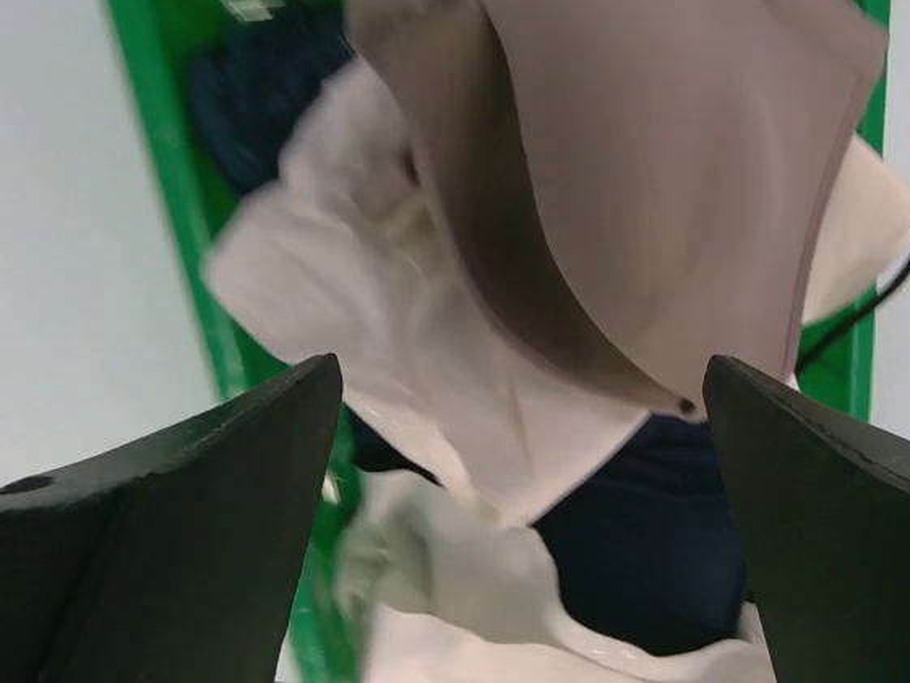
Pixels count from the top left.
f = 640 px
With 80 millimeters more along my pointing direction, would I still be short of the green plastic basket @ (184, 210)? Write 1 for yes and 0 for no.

0

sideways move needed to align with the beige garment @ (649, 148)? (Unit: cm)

My estimate is 3.9 centimeters to the right.

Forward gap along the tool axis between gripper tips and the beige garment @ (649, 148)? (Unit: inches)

Something like 2.6 inches.

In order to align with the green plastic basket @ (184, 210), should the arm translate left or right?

Hmm, left.

